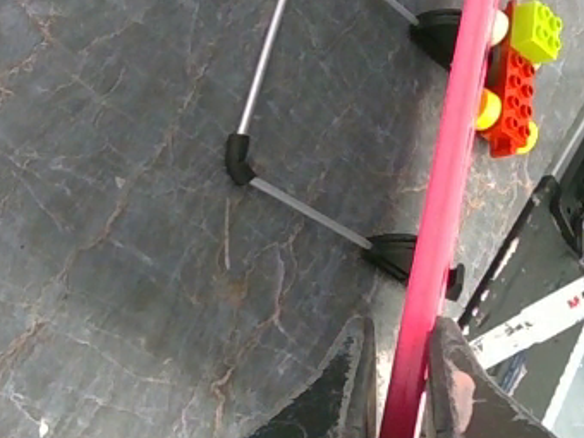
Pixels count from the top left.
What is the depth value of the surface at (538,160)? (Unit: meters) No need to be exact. 0.57 m
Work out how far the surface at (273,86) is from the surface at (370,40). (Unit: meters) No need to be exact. 0.09 m
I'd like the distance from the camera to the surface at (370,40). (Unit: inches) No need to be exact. 18 in
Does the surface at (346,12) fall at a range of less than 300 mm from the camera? no
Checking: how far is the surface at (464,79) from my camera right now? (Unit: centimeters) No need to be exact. 15 cm
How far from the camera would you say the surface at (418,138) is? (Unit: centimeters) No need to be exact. 47 cm
